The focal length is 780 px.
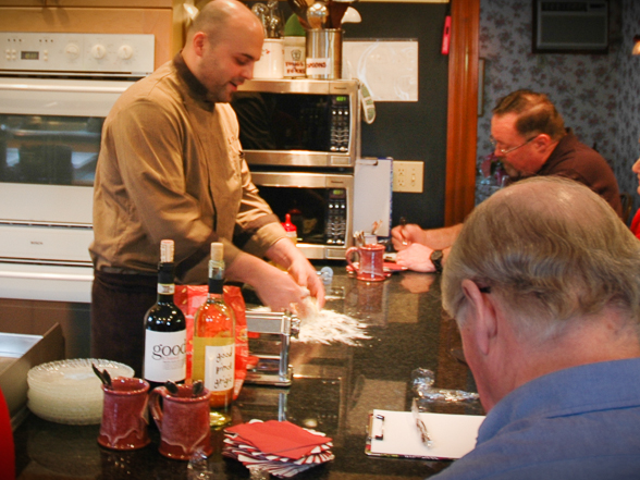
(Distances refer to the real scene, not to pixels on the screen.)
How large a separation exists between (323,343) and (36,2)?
7.51 feet

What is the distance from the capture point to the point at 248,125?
11.5 feet

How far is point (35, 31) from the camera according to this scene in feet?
11.5

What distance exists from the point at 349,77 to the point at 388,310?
184 centimetres

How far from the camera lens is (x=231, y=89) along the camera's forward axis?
8.13 feet

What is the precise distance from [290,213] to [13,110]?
128 centimetres

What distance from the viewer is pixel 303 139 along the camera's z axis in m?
3.51

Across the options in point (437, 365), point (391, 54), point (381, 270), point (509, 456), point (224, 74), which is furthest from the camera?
point (391, 54)

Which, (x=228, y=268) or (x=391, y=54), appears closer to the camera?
(x=228, y=268)

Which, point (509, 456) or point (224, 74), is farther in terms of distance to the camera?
point (224, 74)

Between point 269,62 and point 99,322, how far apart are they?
160cm

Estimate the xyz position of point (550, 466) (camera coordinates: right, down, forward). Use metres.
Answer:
(0.22, 0.22, 0.75)

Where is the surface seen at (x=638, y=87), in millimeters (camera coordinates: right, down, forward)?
(1627, -779, 3921)

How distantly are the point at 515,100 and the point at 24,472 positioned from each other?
8.43ft

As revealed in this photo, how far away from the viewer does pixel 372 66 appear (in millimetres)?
4032

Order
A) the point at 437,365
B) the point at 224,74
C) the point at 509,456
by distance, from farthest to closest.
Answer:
1. the point at 224,74
2. the point at 437,365
3. the point at 509,456

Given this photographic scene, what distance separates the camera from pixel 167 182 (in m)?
2.20

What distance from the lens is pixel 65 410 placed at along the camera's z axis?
1455mm

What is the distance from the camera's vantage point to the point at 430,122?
4031 millimetres

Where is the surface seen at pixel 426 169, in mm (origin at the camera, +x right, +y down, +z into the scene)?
(555, -369, 4063)

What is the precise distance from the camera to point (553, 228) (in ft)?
2.93

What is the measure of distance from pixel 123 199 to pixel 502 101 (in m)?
1.78

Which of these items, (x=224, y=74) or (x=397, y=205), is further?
(x=397, y=205)
